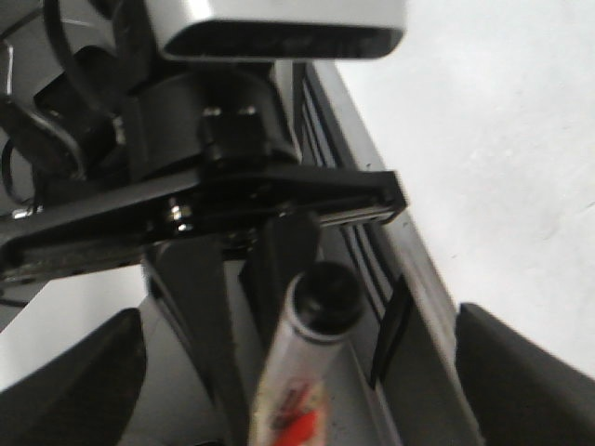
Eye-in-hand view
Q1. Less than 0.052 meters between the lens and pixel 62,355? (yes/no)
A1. no

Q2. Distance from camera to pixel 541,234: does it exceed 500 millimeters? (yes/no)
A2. no

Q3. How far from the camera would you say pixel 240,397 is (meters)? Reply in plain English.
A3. Pixel 240,397 is at a depth of 0.137 meters.

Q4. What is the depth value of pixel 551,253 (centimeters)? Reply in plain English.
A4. Relative to the camera, pixel 551,253 sits at a depth of 23.6 centimeters.

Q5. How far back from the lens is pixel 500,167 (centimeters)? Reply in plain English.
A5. The range from the camera to pixel 500,167 is 27.2 centimeters.

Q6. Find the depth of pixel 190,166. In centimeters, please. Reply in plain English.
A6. The camera sees pixel 190,166 at a depth of 15.3 centimeters.

